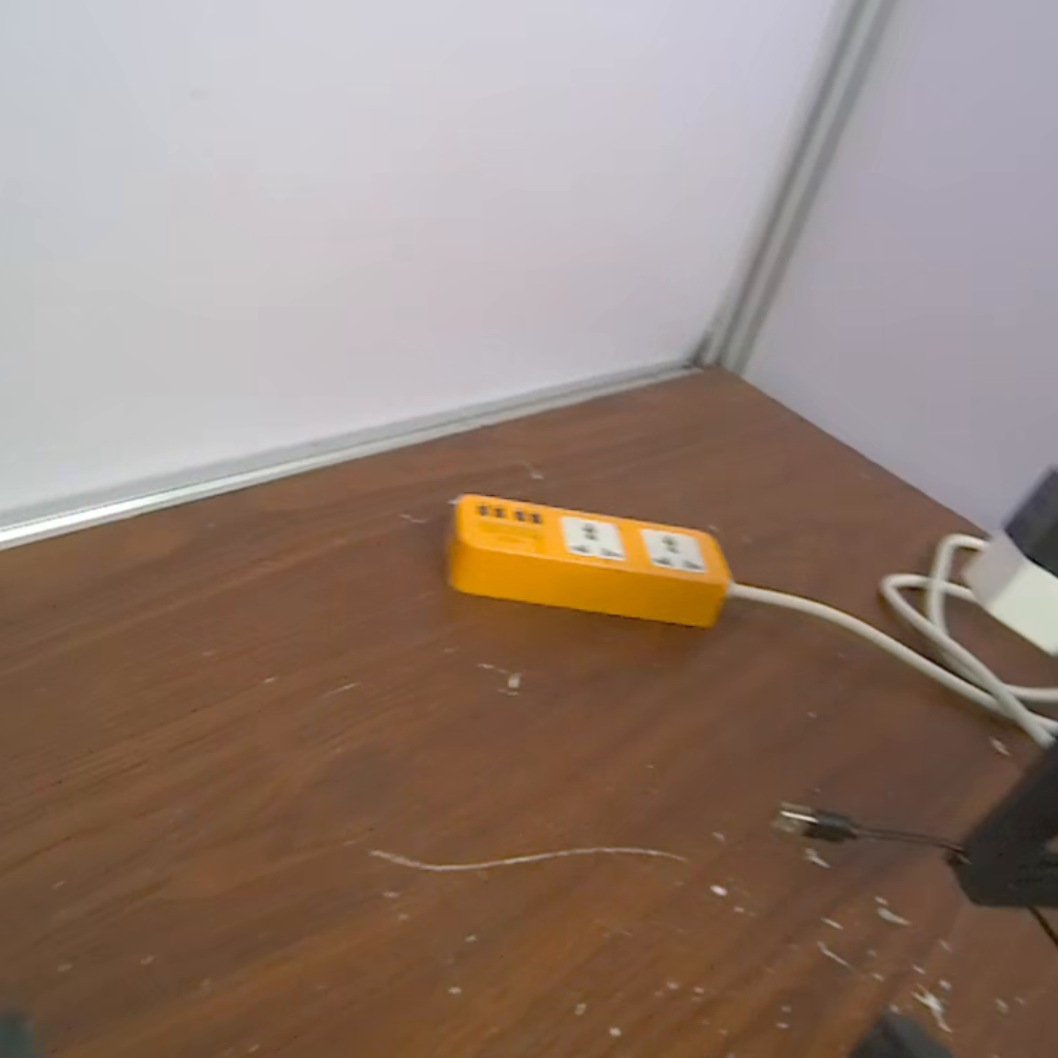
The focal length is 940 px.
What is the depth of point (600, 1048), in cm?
33.9
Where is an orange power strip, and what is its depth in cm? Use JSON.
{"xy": [534, 554], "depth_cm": 51.6}
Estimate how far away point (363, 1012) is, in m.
0.331
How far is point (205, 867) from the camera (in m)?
0.362
